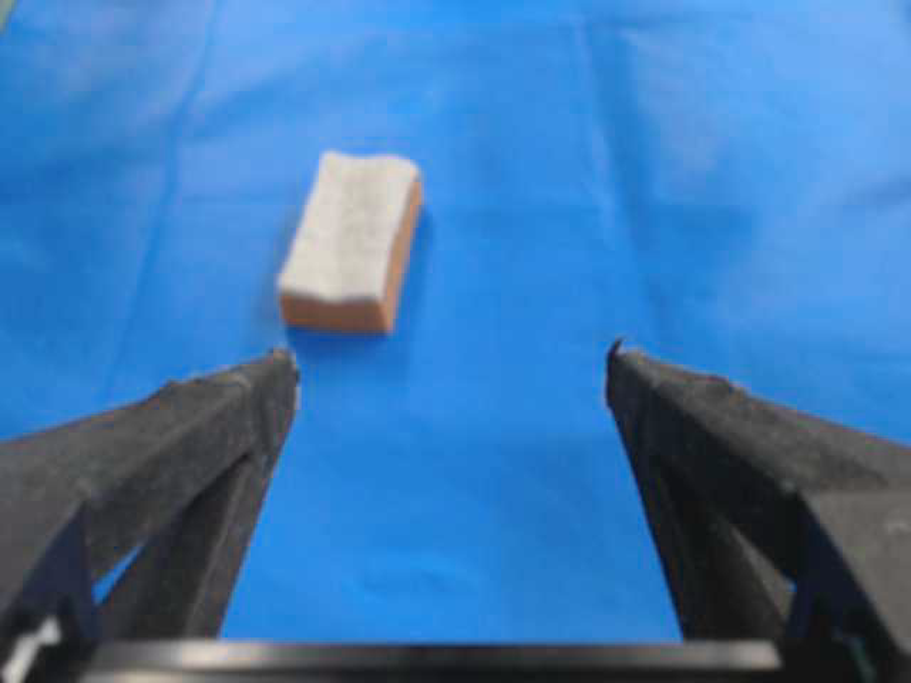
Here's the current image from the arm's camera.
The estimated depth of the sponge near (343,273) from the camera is 46.4 cm.
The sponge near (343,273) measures 6.3 cm across.
